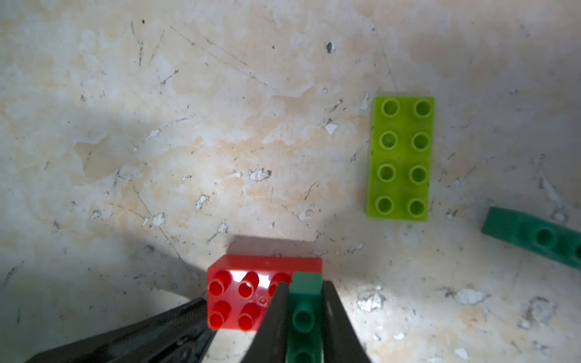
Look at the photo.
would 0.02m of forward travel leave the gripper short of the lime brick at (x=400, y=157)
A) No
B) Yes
B)
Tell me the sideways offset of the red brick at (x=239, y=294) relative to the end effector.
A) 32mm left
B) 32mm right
A)
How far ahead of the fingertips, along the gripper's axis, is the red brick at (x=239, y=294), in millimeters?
7mm
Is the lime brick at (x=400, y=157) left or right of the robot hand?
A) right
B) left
A)
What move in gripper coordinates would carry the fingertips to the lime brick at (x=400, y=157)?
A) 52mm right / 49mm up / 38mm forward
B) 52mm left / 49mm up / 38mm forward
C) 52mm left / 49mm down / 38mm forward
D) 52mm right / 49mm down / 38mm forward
A)
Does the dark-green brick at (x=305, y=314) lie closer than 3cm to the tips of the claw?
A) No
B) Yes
B)
